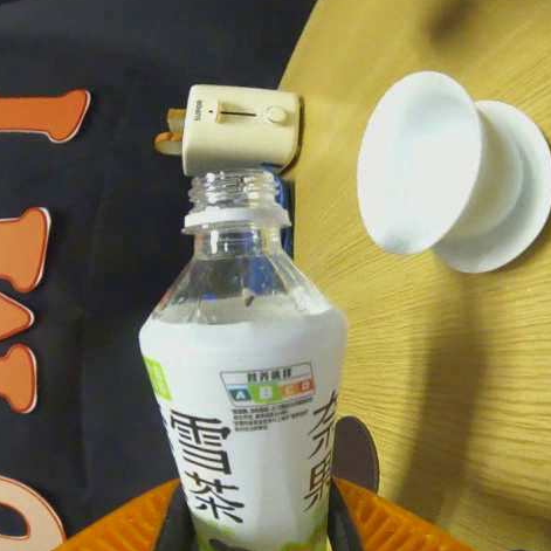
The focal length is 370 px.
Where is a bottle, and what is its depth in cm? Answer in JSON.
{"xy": [246, 329], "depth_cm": 8.9}
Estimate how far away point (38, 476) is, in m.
0.503
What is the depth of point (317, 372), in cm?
9.7
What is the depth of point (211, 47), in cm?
49.8
